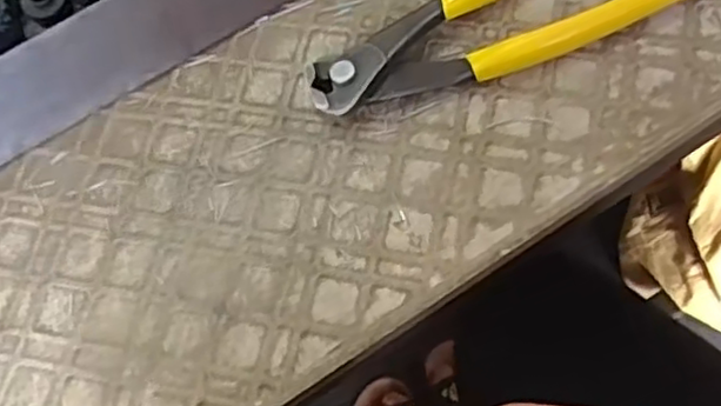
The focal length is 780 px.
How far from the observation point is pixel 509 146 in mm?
285

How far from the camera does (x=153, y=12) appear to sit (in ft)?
1.057

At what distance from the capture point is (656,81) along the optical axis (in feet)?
0.924

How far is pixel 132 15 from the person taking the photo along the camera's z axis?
321 millimetres

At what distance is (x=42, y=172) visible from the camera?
32.8 centimetres

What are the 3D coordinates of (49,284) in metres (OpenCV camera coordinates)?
(-0.115, 0.030, 0.308)

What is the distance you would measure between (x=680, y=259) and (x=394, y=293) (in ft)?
2.355

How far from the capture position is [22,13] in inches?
13.80

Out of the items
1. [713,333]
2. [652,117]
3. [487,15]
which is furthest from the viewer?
[713,333]

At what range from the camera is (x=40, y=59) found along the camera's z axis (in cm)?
32.0

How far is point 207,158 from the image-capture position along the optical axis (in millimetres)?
313

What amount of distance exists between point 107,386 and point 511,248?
150mm

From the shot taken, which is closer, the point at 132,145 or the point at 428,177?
the point at 428,177

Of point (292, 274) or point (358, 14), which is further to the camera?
point (358, 14)

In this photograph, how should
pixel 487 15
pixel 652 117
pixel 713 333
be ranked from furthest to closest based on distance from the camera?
pixel 713 333, pixel 487 15, pixel 652 117

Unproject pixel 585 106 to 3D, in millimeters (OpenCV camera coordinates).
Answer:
(85, -36, 285)

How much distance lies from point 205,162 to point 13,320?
90mm

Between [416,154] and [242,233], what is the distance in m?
0.071

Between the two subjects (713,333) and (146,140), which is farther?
(713,333)

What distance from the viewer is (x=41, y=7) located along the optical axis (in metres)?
0.352

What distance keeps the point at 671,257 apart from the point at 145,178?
2.442ft

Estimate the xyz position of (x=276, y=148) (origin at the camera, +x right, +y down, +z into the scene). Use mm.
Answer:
(-32, -21, 308)

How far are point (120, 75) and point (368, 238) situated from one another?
0.127 metres
